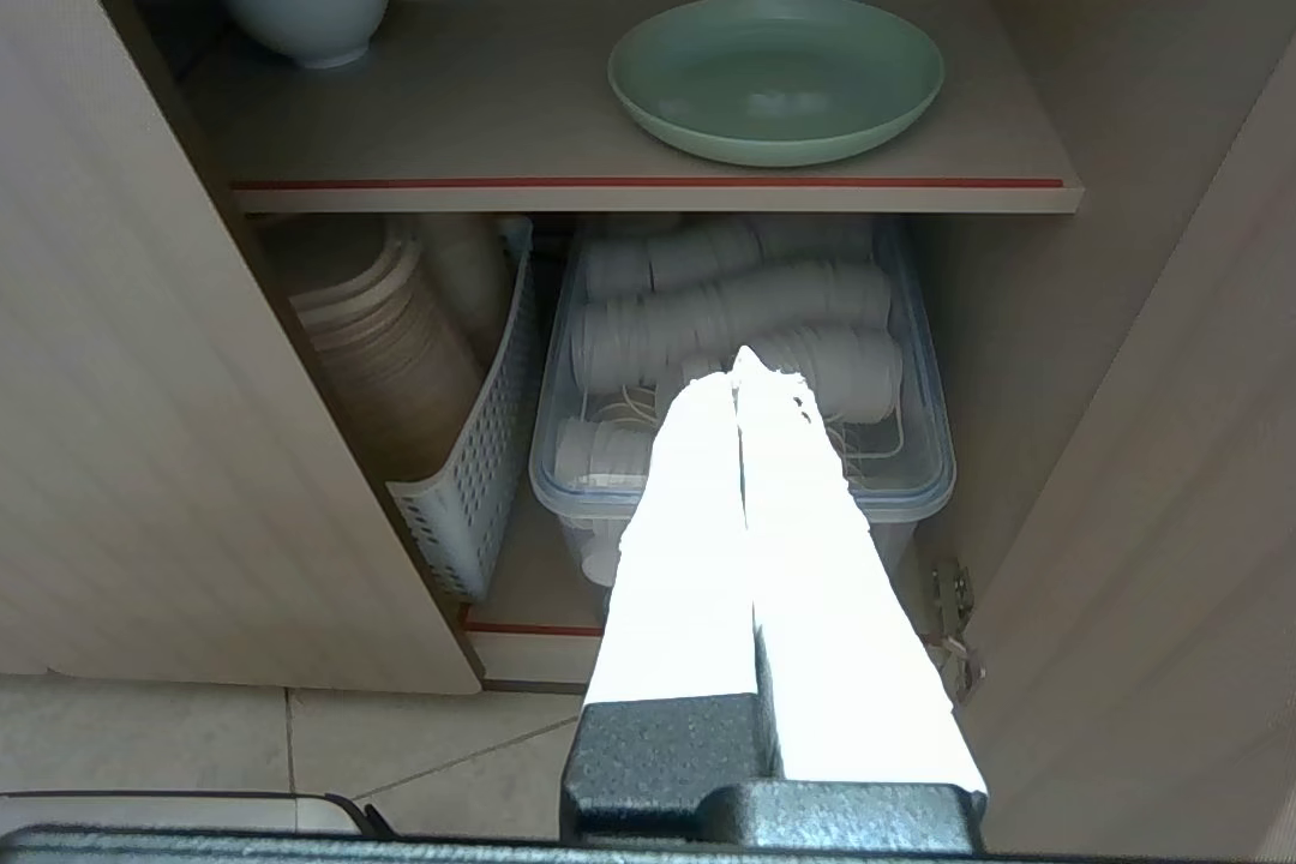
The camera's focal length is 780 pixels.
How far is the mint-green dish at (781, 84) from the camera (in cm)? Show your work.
Physical size ≈ 20.0 cm
Edge pixels: (611, 84), (942, 84)
Size in the image = 942 - 611 = 331 px
Distance = focal length × physical size / size in the image = 780 × 20.0 / 331 = 47.1 cm
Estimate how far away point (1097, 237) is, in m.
0.409
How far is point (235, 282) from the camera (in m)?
0.346
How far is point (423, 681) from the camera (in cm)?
69.6
